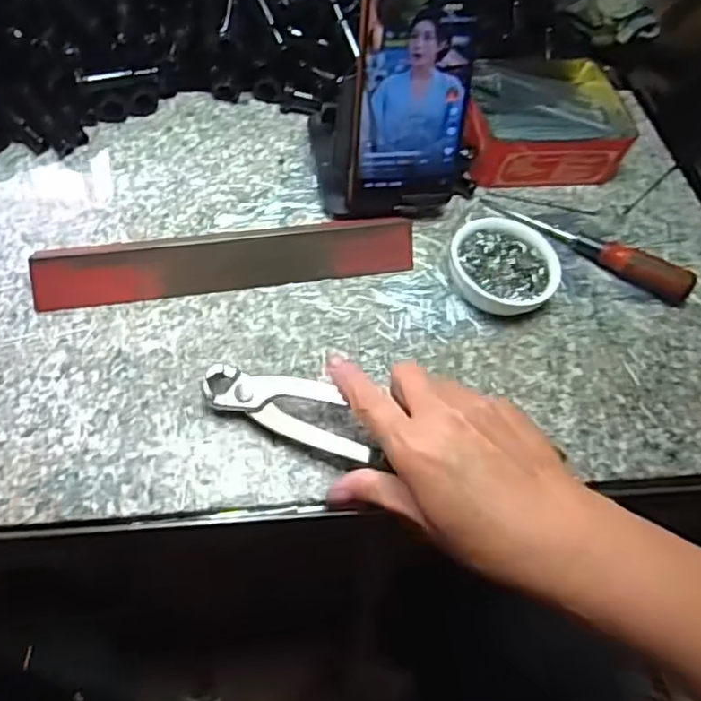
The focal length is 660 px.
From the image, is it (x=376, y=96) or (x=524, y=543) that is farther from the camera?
(x=376, y=96)

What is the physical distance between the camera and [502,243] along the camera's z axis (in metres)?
0.487

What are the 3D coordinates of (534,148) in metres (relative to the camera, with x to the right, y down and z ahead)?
(0.139, -0.160, 0.520)

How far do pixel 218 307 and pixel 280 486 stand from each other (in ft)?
0.412

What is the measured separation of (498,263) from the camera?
480 mm

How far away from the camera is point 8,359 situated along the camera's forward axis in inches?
15.42

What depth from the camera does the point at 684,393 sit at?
47.5 centimetres

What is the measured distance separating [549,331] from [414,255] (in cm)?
10.5

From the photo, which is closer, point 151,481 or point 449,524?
point 449,524

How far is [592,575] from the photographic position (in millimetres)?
322

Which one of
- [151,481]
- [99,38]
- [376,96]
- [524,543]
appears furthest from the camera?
[99,38]

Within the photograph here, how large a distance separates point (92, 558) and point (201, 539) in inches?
21.73

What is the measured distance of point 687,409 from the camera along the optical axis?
46.8cm

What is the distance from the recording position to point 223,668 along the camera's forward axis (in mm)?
977

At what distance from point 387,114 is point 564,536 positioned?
0.276 m

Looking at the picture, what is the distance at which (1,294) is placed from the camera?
0.412 metres

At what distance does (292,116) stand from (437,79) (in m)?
0.155

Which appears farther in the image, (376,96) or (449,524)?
(376,96)

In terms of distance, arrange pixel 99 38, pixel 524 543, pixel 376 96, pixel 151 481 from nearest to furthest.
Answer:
pixel 524 543, pixel 151 481, pixel 376 96, pixel 99 38

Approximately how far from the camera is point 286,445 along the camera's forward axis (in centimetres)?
40.0

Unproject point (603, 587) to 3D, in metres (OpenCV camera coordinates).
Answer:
(0.105, 0.099, 0.320)

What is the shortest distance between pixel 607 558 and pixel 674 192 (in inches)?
14.54

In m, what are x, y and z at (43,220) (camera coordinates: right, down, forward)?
(-0.225, -0.095, 0.445)
